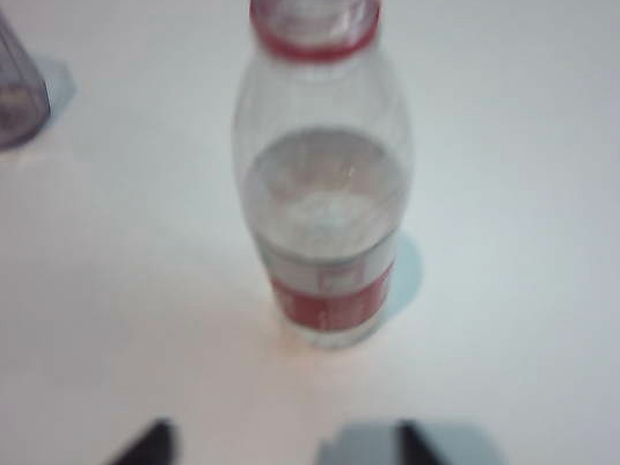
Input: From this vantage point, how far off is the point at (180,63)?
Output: About 41.0 cm.
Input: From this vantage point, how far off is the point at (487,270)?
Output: About 31.5 cm.
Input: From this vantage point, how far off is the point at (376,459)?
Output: About 27.1 cm.
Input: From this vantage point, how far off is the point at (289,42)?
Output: About 13.4 cm.
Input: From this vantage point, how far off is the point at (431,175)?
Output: About 34.9 cm.
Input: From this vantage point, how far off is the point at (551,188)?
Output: About 33.9 cm.
